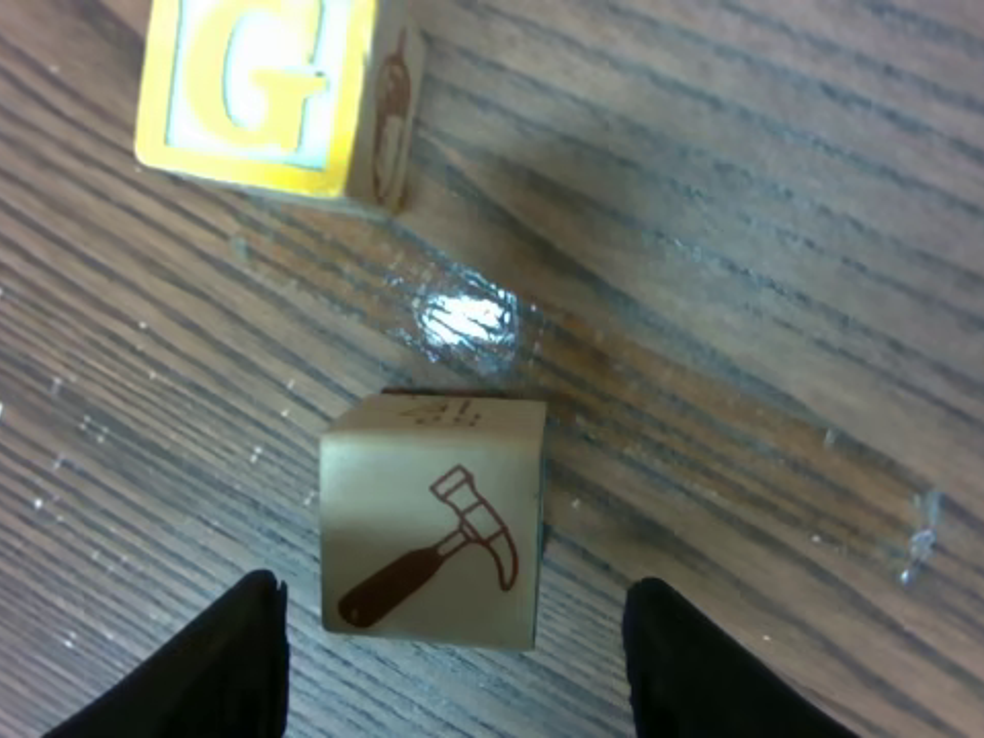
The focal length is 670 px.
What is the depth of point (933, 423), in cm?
10.9
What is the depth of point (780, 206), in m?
0.11
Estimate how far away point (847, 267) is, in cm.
10.7
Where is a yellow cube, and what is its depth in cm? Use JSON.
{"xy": [279, 80], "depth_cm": 8.4}
